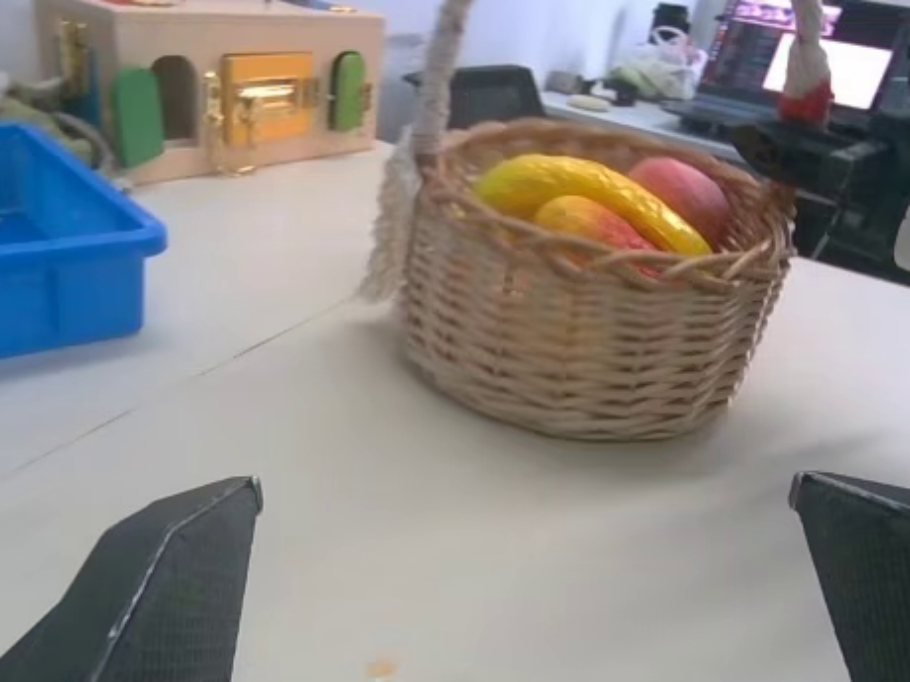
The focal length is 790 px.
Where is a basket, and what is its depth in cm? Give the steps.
Position in the image: (564, 337)
Edge pixels: (392, 159), (780, 290)
Size in the image = √((780 - 392)² + (290 - 159)²) = 410 px
True size ≈ 19.0 cm
Distance from the camera = focal length · true size / size in the image = 790 · 19.0 / 410 = 36.6 cm
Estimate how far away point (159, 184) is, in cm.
63.8
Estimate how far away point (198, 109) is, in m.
0.625
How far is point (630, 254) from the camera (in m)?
0.315
